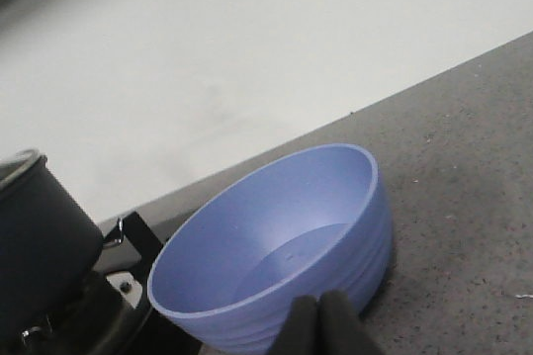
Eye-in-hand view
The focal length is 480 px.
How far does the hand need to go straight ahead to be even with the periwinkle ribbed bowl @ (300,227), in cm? 22.4
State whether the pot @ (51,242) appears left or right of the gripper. left
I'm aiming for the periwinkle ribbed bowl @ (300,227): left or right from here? left
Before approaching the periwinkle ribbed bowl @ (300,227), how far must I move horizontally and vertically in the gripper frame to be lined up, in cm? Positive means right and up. (-1.2, -7.4)
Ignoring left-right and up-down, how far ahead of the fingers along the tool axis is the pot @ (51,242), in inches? 8.1
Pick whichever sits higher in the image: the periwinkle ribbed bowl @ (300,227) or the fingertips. the periwinkle ribbed bowl @ (300,227)
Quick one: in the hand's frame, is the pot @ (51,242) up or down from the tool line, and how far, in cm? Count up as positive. -7.5
